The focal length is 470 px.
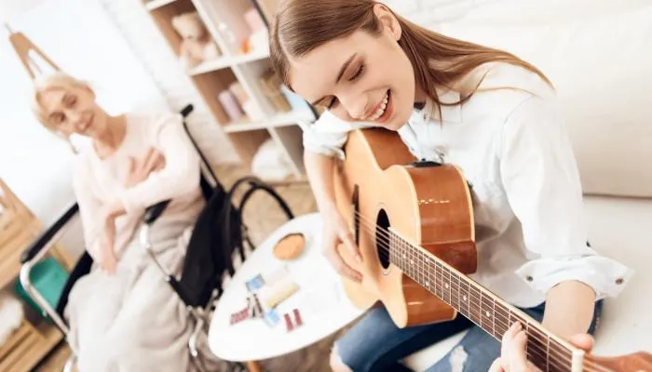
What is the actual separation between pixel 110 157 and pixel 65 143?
747 mm

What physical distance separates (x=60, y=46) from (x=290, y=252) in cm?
166

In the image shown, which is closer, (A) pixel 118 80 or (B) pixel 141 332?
(B) pixel 141 332

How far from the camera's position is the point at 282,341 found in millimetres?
1123

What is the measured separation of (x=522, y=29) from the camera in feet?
3.44

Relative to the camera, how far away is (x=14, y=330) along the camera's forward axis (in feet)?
6.65

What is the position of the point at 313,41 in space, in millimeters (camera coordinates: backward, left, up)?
(-643, 17, 197)

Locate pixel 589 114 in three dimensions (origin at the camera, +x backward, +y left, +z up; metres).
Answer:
(-0.94, -0.52, 0.14)

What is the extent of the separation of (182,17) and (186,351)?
149 cm

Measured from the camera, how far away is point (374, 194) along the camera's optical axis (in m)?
0.98

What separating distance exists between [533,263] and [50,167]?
2128 mm

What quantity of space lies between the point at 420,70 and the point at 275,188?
72.2 inches

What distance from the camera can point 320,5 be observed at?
2.12ft

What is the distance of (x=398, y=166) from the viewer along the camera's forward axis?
87 centimetres

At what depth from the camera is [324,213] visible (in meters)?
1.17

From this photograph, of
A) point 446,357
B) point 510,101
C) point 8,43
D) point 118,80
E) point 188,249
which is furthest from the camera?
point 118,80

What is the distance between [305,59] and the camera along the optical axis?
25.8 inches

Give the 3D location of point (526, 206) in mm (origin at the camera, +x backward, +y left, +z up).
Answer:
(-658, -280, -29)

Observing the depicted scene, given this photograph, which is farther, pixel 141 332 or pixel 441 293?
pixel 141 332

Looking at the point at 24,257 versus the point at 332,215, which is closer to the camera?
the point at 332,215

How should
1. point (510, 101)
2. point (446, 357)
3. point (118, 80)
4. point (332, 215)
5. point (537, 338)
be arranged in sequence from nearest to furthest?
point (537, 338), point (510, 101), point (446, 357), point (332, 215), point (118, 80)

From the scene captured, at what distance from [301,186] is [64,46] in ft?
4.27

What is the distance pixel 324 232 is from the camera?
116 centimetres
